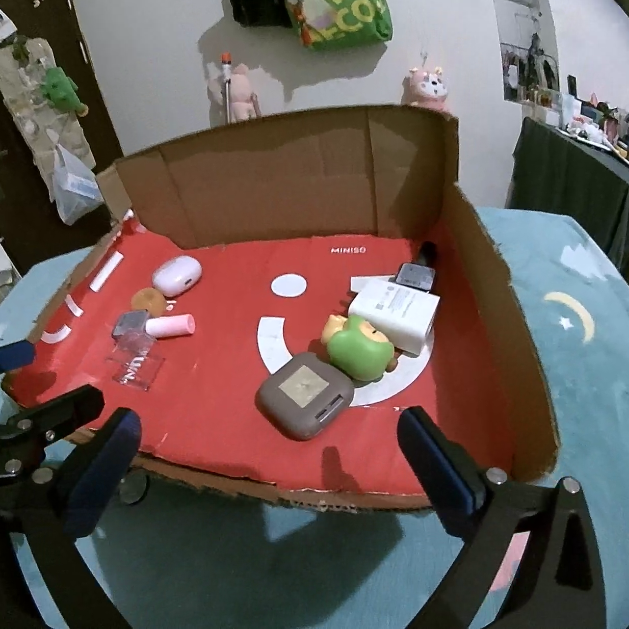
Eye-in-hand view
(1) Is the brown charger at [305, 395] too wide for the fingers, given they open to 27 mm? Reply YES or NO.
Solution: YES
(2) The green toy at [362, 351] narrower than 20 mm? Reply YES or NO.
Solution: NO
